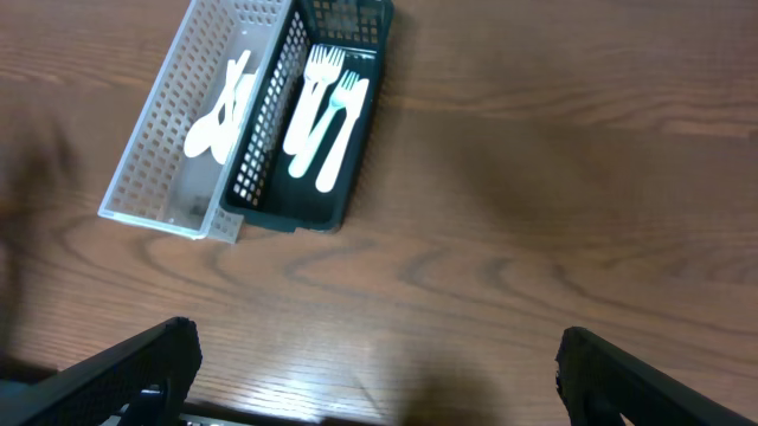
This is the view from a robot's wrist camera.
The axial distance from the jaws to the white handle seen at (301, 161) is 39.5 cm.
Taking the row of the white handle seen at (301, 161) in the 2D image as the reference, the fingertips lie below it.
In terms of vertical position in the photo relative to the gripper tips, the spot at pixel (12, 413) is further down.
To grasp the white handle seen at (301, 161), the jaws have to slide left.
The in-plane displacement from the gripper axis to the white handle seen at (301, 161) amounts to 9.6 cm to the left and 7.3 cm down.
